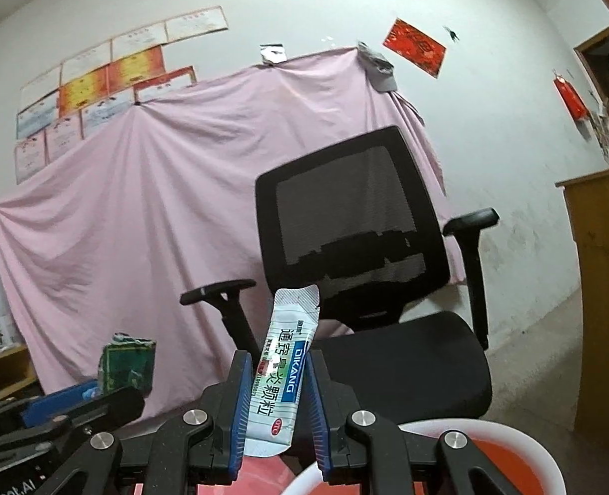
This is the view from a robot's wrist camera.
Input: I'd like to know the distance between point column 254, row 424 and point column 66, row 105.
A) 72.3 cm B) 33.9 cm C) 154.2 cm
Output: C)
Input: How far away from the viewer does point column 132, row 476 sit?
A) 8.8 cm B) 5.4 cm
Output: B)
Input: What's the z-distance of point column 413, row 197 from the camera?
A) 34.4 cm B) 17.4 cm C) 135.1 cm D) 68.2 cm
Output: D)
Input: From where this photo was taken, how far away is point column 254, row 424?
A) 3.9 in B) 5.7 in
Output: A)
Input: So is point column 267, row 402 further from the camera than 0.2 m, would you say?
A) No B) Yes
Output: A)
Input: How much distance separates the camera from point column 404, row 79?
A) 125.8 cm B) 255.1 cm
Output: A)
